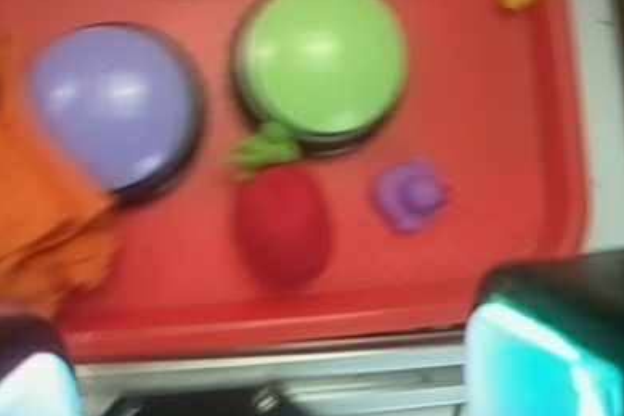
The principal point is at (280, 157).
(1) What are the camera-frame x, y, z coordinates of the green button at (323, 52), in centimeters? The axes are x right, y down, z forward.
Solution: (1.9, -4.7, 23.6)
